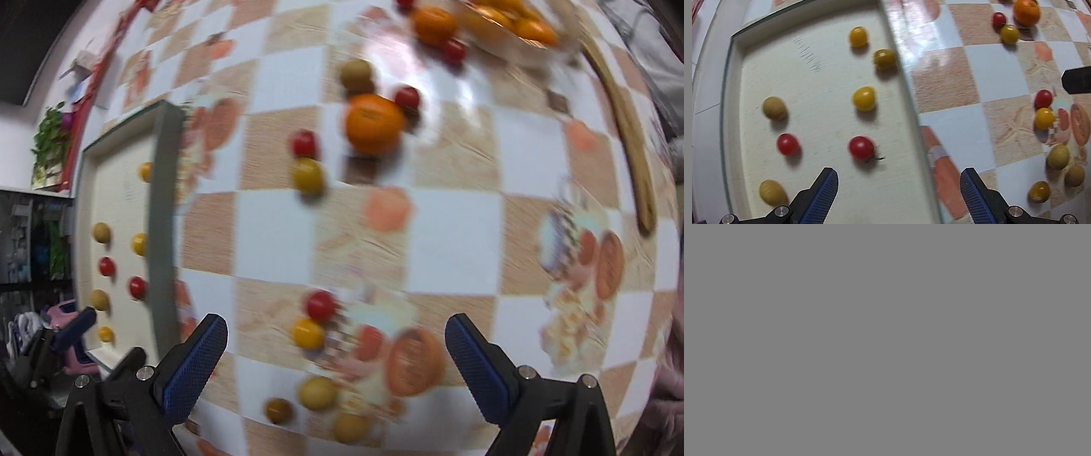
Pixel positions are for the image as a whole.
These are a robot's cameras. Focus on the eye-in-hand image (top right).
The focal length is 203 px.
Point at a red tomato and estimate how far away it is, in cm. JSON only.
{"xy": [861, 148], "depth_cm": 16.4}
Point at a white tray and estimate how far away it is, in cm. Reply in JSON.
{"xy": [743, 77], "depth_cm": 20.8}
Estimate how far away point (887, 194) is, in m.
0.173
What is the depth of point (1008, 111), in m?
0.186
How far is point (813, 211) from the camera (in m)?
0.079
